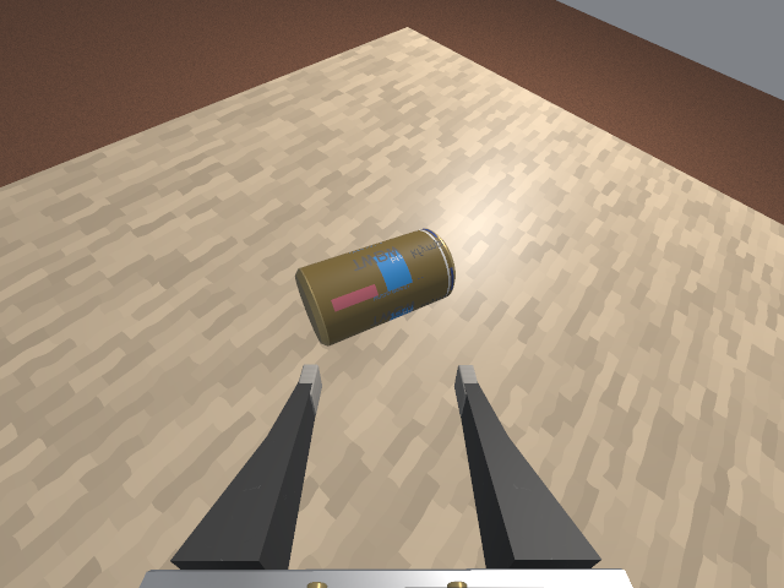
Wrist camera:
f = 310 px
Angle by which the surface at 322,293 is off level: 14°
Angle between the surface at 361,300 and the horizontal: 41°
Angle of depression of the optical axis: 59°
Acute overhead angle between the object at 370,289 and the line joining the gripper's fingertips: 27°
